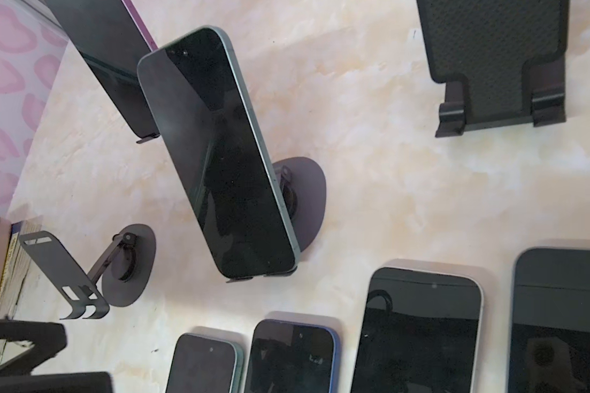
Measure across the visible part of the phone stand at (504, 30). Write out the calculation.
Real span ≈ 6.8 cm
Edge pixels: (422, 30), (567, 30)
Apparent span = 567 - 422 = 145 px
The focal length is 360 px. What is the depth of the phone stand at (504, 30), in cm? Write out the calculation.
Distance = focal length · real span / apparent span = 360 · 6.8 / 145 = 16.9 cm
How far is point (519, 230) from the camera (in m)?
0.207
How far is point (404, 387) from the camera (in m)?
0.206
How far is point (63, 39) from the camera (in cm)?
69.5
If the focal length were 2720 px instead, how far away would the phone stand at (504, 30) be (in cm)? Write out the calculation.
Distance = focal length · real span / apparent span = 2720 · 6.8 / 145 = 127.6 cm
